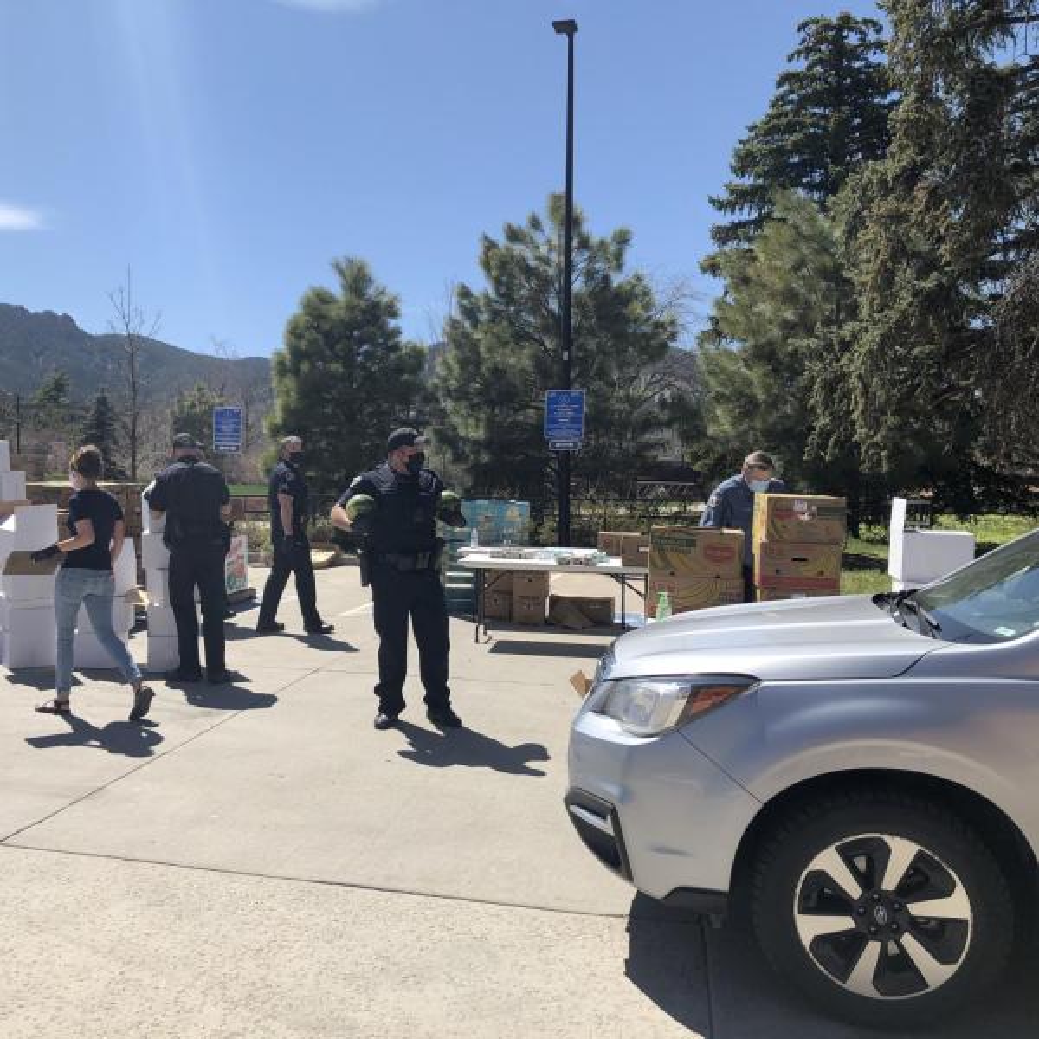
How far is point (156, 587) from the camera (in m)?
7.195
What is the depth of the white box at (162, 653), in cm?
713.3
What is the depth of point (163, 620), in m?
7.098
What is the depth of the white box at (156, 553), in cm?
719.1
